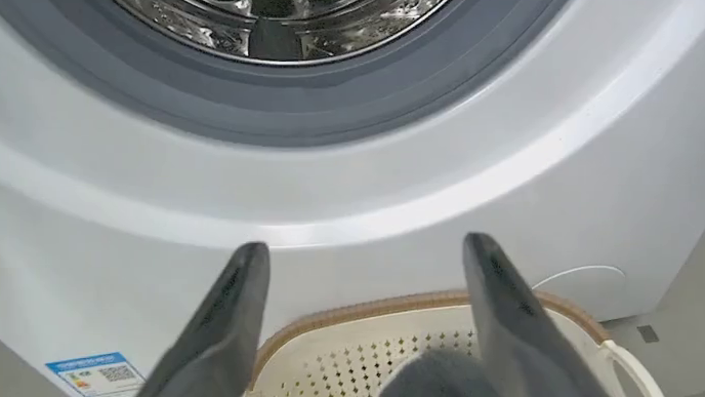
Seen from the camera, pixel [657, 203] lies at a depth of 38.6 cm.
The estimated distance from pixel [573, 16] to pixel [483, 203] is 13.5 cm.
The depth of pixel [483, 203] is 36.1 cm.
The 3D distance between pixel [657, 203] and pixel [663, 103] comes to 10.4 cm.
The straight-line distance between pixel [429, 250] and pixel [65, 214] is 25.5 cm.
Pixel [65, 214] has a depth from the camera of 32.3 cm.
